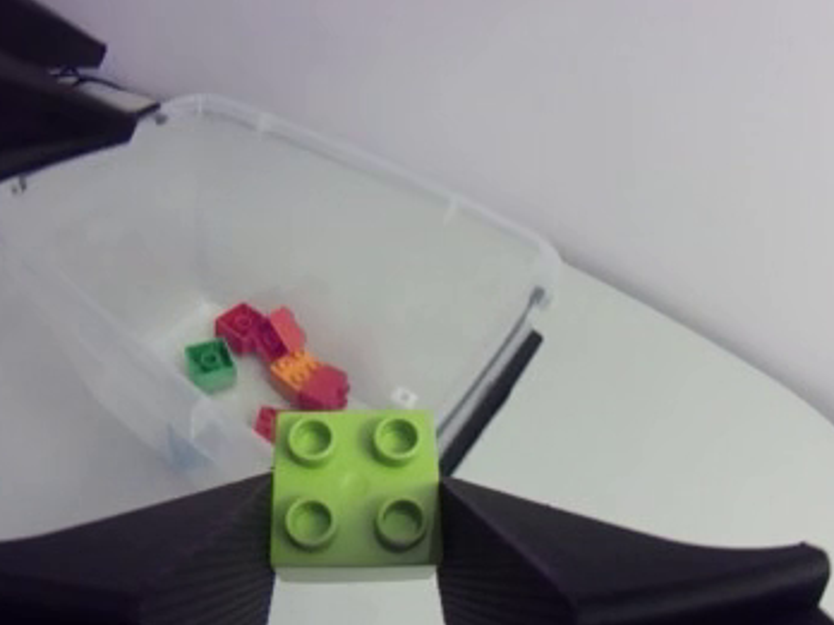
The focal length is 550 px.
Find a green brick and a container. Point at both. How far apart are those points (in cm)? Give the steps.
Green brick: pixel (355, 458), depth ≈ 10.0 cm
Container: pixel (233, 211), depth ≈ 38.2 cm
Gap in the image plane ≈ 15.0 cm
Depth gap = 38.2 - 10.0 = 28.2 cm
Total distance = sqrt(gap in the image plane^2 + depth gap^2) = sqrt(15.0^2 + 28.2^2) = 31.9 cm
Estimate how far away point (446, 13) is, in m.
0.468
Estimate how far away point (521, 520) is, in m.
0.068
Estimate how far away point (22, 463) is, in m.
0.330
